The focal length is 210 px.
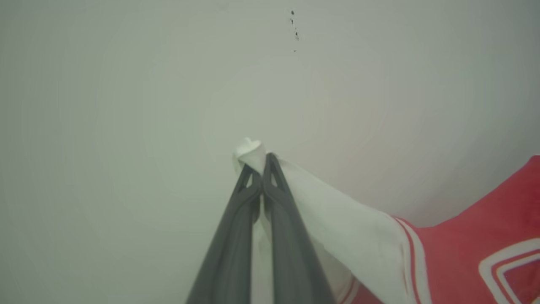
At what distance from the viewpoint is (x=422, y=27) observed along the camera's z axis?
0.279 meters

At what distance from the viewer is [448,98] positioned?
29.2cm

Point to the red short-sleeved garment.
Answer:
(464, 253)

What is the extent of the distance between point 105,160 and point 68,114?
0.239 feet

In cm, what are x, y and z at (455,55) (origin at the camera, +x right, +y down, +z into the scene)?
(26.8, -13.1, 28.7)

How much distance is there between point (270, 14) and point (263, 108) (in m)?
0.121

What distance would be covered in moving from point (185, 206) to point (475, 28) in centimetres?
52.1

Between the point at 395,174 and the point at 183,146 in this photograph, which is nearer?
the point at 183,146

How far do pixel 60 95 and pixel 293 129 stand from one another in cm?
29.8

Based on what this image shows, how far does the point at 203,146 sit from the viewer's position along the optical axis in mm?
266

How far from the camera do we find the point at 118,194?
26.1 centimetres

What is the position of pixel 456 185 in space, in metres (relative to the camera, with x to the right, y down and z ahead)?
(0.289, 0.061, 0.309)

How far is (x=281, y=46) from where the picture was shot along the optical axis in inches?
10.48

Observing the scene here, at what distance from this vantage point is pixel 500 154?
309mm

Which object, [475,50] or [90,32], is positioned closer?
[90,32]

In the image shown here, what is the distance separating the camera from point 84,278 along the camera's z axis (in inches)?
10.59

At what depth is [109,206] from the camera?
261 millimetres
